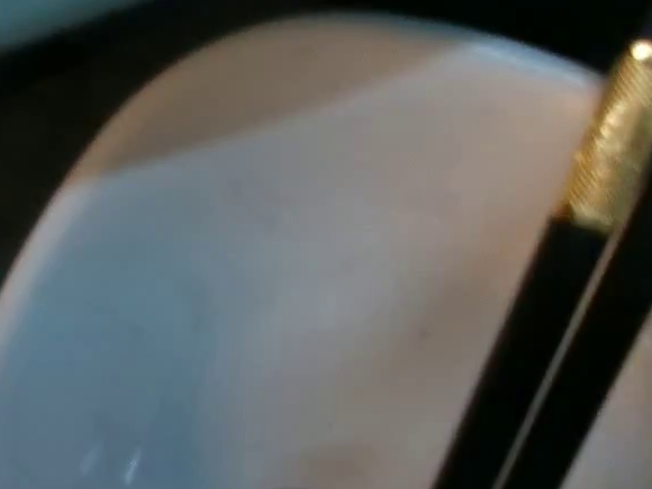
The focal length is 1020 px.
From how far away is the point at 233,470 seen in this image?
158mm

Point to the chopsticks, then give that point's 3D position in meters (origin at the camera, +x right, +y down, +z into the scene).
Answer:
(579, 331), at (0.030, 0.010, 0.125)

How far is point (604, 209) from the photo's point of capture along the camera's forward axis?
0.12 meters

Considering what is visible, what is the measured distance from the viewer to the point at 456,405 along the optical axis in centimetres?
15.6

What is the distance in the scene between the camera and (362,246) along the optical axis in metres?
0.15

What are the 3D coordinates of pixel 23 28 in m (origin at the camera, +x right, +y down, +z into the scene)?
(-0.025, -0.018, 0.083)

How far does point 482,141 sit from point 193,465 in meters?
0.07

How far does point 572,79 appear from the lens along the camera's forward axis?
130mm

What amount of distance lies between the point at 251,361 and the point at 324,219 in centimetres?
2.6

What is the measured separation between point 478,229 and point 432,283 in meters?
0.01

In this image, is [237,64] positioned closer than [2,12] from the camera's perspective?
No

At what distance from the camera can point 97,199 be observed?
0.445 feet

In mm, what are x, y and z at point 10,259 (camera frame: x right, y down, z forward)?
(-51, 2, 163)

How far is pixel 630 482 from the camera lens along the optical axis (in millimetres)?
154

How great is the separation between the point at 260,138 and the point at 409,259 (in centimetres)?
2.9

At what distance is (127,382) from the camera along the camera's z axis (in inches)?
5.84

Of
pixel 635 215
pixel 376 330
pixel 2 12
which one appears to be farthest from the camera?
pixel 376 330

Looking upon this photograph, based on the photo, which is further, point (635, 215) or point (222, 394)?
point (222, 394)
